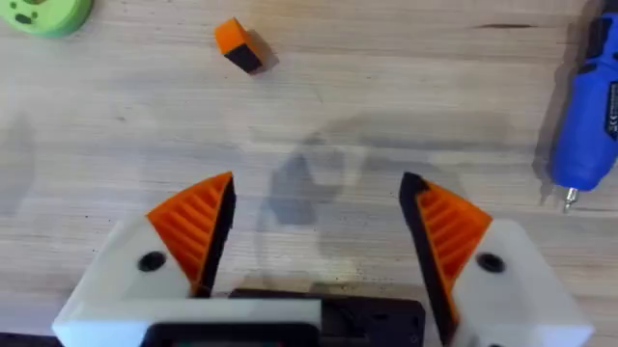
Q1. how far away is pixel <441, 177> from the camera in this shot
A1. 35.1 centimeters

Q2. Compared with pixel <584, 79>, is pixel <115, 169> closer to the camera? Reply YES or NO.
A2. NO

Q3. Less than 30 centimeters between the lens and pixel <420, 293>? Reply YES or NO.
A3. NO

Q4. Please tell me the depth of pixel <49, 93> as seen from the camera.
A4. 35.8 centimeters

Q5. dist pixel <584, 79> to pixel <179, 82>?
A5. 37.5 centimeters

